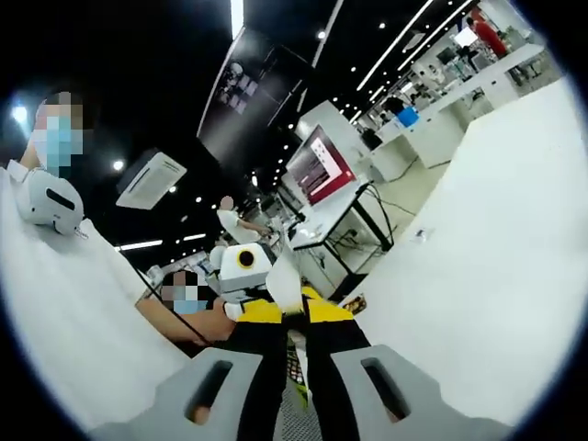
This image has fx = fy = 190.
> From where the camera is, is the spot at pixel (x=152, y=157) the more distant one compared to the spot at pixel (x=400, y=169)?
no
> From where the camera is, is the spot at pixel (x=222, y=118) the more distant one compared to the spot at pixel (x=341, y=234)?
no
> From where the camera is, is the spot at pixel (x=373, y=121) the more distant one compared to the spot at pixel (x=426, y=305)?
yes
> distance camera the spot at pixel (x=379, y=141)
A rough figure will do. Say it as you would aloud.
three hundred twenty-four centimetres
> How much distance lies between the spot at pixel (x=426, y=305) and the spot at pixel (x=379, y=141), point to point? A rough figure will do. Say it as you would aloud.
three hundred sixty-four centimetres
